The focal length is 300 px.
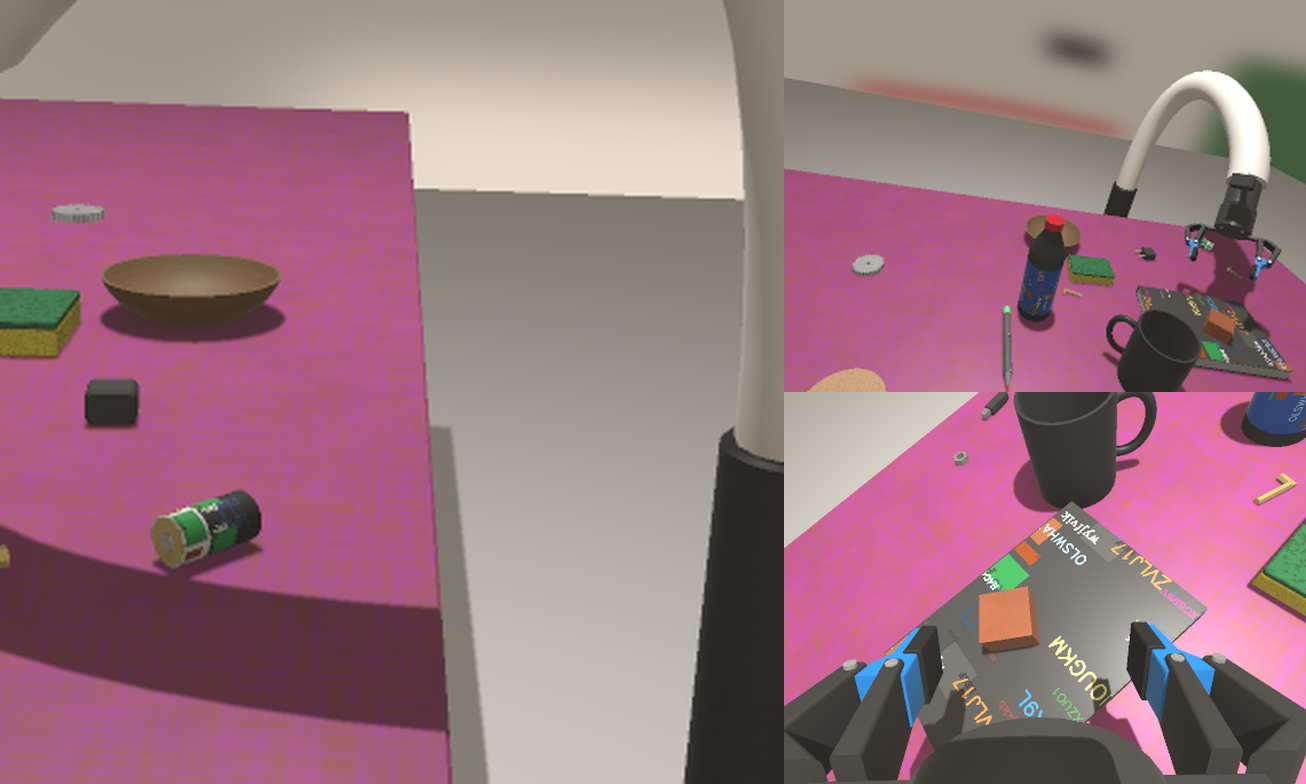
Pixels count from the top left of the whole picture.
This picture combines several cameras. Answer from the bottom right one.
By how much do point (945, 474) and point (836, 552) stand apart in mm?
167

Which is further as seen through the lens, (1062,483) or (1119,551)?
(1062,483)

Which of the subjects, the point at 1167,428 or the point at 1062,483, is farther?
the point at 1167,428

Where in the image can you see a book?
(1073, 629)

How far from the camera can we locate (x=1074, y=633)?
246 mm

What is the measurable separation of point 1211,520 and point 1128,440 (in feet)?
0.447

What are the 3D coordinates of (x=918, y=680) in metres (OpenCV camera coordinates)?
(-0.051, 0.037, 0.121)

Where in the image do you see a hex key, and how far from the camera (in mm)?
(1279, 490), 281 mm

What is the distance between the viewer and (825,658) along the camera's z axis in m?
0.306

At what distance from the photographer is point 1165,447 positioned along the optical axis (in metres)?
0.334

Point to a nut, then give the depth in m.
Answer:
(960,458), 0.391 m

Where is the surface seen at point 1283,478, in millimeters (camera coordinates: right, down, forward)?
(218, -100, 285)

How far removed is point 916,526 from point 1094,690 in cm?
27.6

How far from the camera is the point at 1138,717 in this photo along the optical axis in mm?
232

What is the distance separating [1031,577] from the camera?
0.900 ft

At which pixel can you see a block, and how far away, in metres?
[1007,619], 0.231 metres

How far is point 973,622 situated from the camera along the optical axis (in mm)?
267

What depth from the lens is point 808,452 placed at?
69.32 inches

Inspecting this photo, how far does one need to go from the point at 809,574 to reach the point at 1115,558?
0.361 metres

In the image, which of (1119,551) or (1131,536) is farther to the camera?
(1131,536)

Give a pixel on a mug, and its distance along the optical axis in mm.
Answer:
(1083,442), 248 mm

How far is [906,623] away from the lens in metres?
0.306

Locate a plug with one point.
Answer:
(995, 403)
